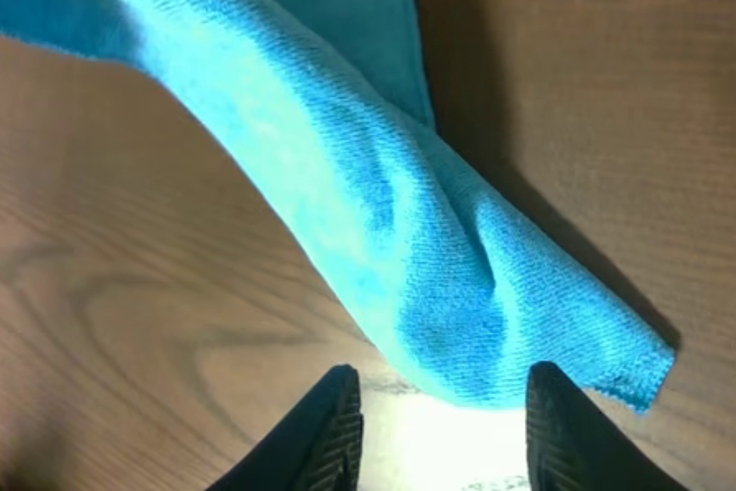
Q: Does the cloth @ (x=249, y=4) sit on the left-hand side of the gripper in this picture?
A: yep
